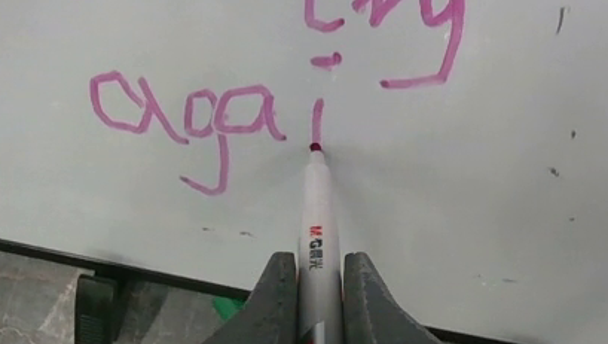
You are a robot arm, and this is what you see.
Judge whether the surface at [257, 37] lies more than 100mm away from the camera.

yes

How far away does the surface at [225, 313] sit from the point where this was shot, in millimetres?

249mm

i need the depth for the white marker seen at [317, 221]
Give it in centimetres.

15.5cm

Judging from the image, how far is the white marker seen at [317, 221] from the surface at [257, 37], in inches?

2.1in

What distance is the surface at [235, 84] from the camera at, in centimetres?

18.2cm

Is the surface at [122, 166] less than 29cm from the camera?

yes

